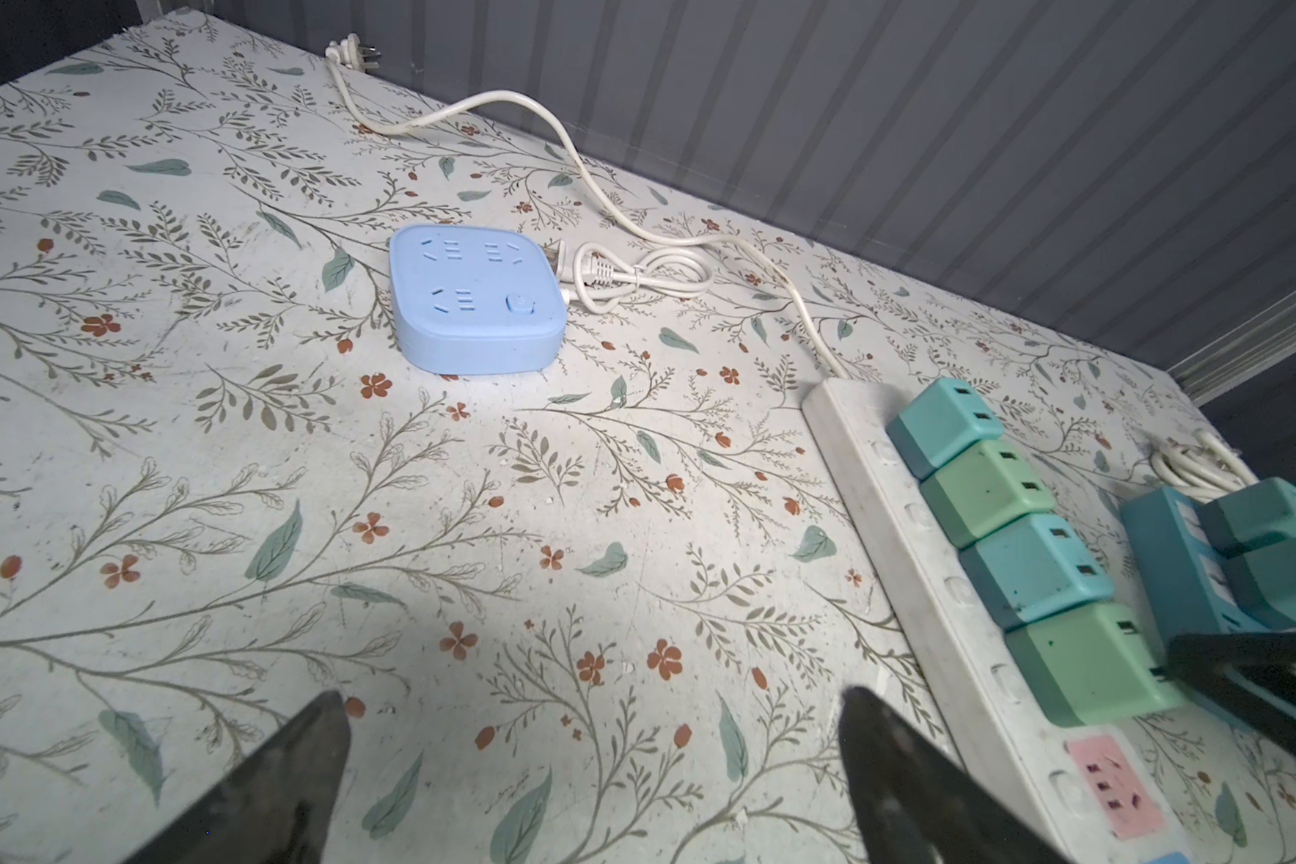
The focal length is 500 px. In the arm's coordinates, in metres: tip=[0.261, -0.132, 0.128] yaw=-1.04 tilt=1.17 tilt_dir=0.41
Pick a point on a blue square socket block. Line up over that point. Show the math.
Blue square socket block: pixel (479, 301)
Going straight down, the gripper lands at: (498, 794)
Error right in the image ≈ -0.041 m
Error up in the image ≈ 0.215 m
Image right, in the arm's axes = (cos(yaw), sin(yaw)) = (cos(-1.04), sin(-1.04)) = (0.506, -0.862)
Image up, in the arm's axes = (-sin(yaw), cos(yaw)) = (0.862, 0.506)
Move = error right × image right + error up × image up = -0.041 × (0.506, -0.862) + 0.215 × (0.862, 0.506) = (0.165, 0.144) m
New position = tip + move = (0.261, -0.132) + (0.165, 0.144) = (0.426, 0.012) m
Distance to move = √(0.165² + 0.144²) = 0.219 m
Lined up to begin with (within 0.02 m)? 0.219 ≥ 0.02, so no
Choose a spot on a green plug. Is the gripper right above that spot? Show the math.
Green plug: pixel (1077, 665)
Going straight down, the gripper lands at: (498, 794)
Error right in the image ≈ 0.247 m
Error up in the image ≈ 0.044 m
Image right, in the arm's axes = (cos(yaw), sin(yaw)) = (cos(-1.04), sin(-1.04)) = (0.506, -0.862)
Image up, in the arm's axes = (-sin(yaw), cos(yaw)) = (0.862, 0.506)
Move = error right × image right + error up × image up = 0.247 × (0.506, -0.862) + 0.044 × (0.862, 0.506) = (0.163, -0.191) m
New position = tip + move = (0.261, -0.132) + (0.163, -0.191) = (0.424, -0.323) m
Distance to move = √(0.163² + (-0.191)²) = 0.251 m
Lined up (within 0.02 m)? 0.251 ≥ 0.02, so no
